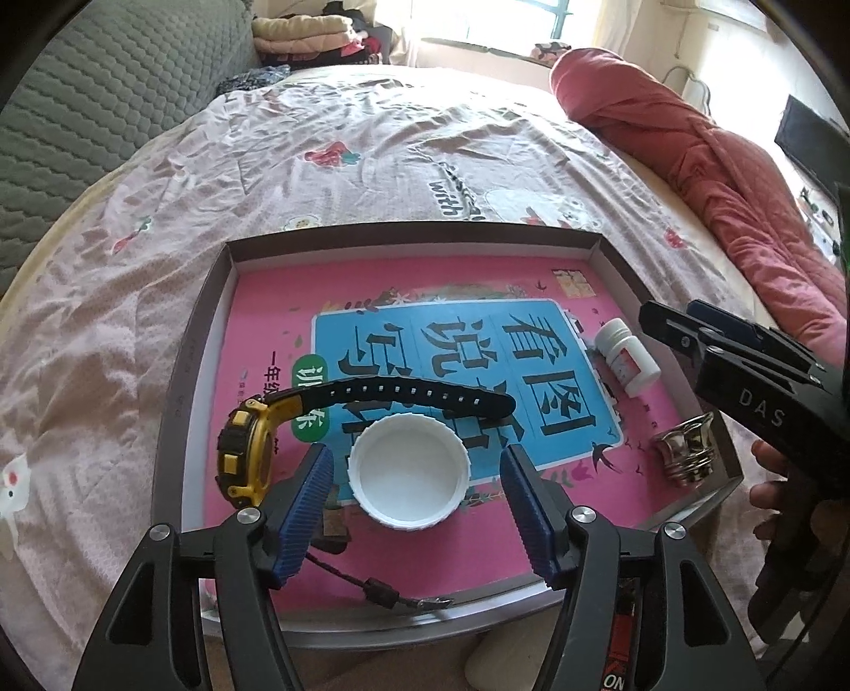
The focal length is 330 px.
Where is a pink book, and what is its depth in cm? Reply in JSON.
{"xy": [265, 318], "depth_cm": 18.6}
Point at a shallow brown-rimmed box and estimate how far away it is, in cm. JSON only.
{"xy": [409, 234], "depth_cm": 21.6}
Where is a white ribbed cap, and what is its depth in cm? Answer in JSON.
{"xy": [409, 472], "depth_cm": 13.1}
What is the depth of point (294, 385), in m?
0.163
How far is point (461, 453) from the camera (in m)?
0.133
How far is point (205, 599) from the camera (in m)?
0.091
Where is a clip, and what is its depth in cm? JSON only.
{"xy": [383, 590], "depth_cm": 9.7}
